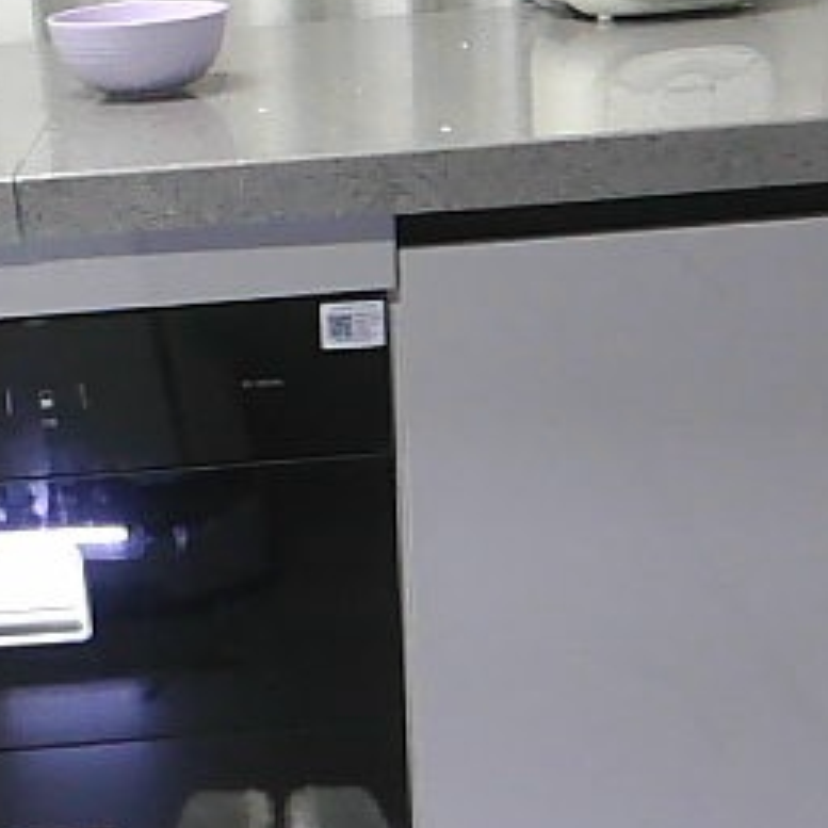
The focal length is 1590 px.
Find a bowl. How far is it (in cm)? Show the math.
Location: (132, 49)
Opposite edges: (55, 47), (218, 47)
Span in the image = 218 - 55 = 163 px
Physical span ≈ 11.6 cm
Depth = focal length · physical span / span in the image = 1590 · 11.6 / 163 = 113.2 cm
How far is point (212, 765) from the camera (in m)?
1.123
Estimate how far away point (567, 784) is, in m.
1.134
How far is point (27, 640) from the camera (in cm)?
107.7
